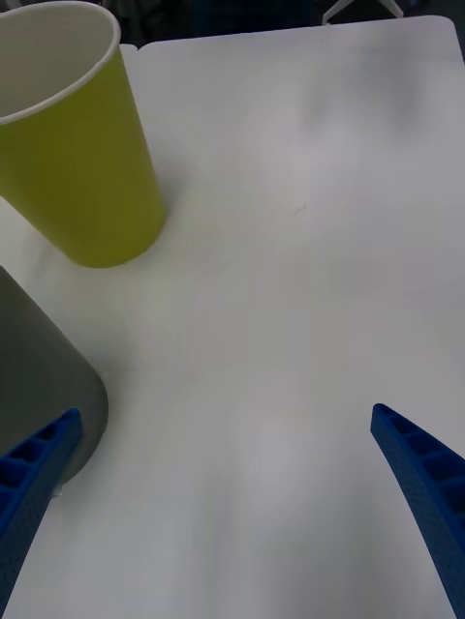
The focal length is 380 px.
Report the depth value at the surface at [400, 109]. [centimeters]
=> The surface at [400, 109] sits about 57.8 centimeters away.
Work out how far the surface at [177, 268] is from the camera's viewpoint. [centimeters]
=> Depth: 49.0 centimeters.
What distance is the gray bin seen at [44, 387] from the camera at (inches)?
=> Somewhere near 11.5 inches.
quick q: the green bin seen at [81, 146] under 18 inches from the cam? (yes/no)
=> yes
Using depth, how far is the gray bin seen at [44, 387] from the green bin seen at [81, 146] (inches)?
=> Just about 8.5 inches.
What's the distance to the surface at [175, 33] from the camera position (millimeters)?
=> The camera is 2418 millimeters from the surface at [175, 33].
